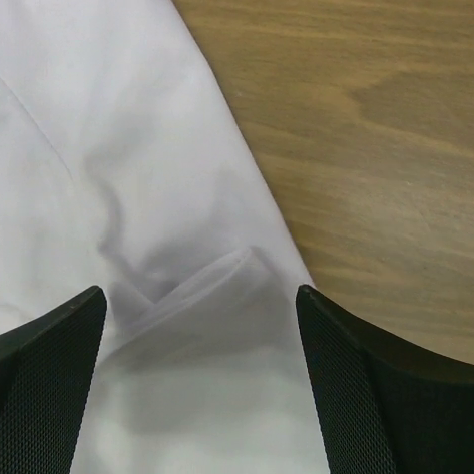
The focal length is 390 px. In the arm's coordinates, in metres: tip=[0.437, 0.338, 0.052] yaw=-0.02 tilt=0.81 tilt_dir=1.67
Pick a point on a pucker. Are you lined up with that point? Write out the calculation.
Pucker: at (153, 274)
Going straight down, the gripper lands at: (204, 287)
Gap right in the picture ≈ -0.024 m
Gap up in the picture ≈ 0.004 m
Picture right, in the arm's axes = (cos(yaw), sin(yaw)) = (cos(-0.02), sin(-0.02)) = (1.000, -0.020)
Picture up, in the arm's axes = (-sin(yaw), cos(yaw)) = (0.020, 1.000)
Move = gap right × picture right + gap up × picture up = -0.024 × (1.000, -0.020) + 0.004 × (0.020, 1.000) = (-0.024, 0.004) m
New position = tip + move = (0.437, 0.338) + (-0.024, 0.004) = (0.413, 0.342) m
Distance to move = √((-0.024)² + 0.004²) = 0.024 m
Lined up (within 0.02 m)? 0.024 ≥ 0.02, so no
